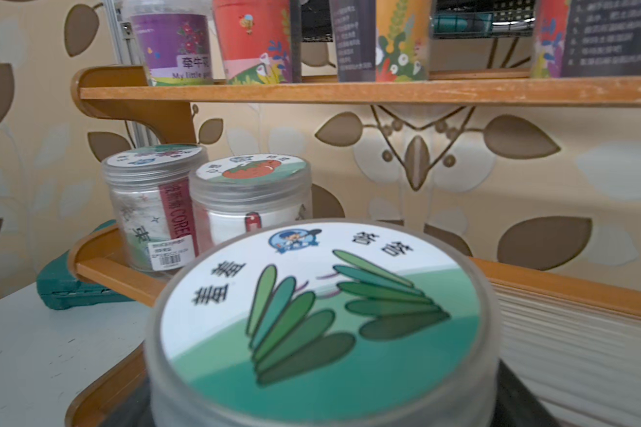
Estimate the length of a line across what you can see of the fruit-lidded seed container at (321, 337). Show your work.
Physical size ≈ 7.3 cm
Edges: (145, 354), (497, 354)
Size in the image = 497 − 145 = 352 px
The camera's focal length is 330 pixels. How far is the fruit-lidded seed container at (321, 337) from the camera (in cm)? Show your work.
Distance = focal length × physical size ÷ size in the image = 330 × 7.3 ÷ 352 = 6.8 cm
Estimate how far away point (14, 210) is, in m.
0.556
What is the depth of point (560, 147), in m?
0.392
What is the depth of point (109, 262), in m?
0.289
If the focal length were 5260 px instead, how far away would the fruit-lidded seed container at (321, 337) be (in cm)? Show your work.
Distance = focal length × physical size ÷ size in the image = 5260 × 7.3 ÷ 352 = 109.1 cm
